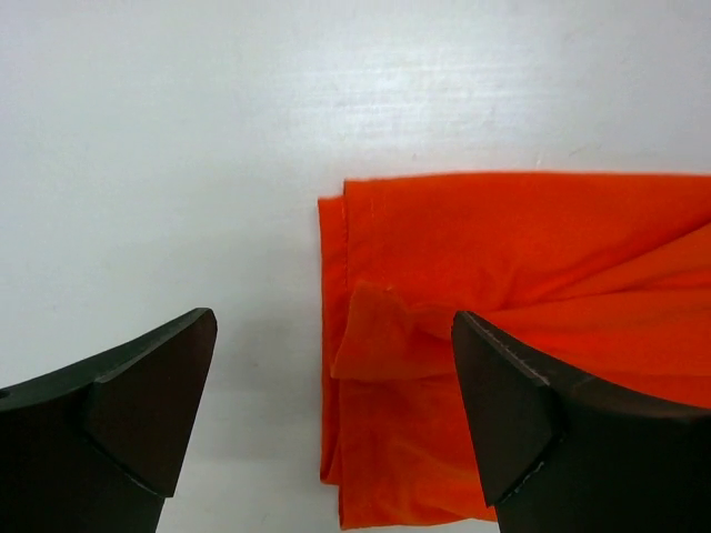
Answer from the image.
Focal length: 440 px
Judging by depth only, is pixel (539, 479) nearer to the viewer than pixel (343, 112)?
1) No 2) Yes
2
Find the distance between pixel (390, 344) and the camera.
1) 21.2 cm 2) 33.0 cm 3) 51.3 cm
1
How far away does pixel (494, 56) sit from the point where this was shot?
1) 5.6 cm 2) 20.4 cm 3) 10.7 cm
2
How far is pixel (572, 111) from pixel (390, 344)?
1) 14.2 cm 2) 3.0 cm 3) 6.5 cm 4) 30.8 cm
1
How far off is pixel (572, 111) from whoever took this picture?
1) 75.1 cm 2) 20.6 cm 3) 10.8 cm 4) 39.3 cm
2
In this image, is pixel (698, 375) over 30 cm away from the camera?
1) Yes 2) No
2
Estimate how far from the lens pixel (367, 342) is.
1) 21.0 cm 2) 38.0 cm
1
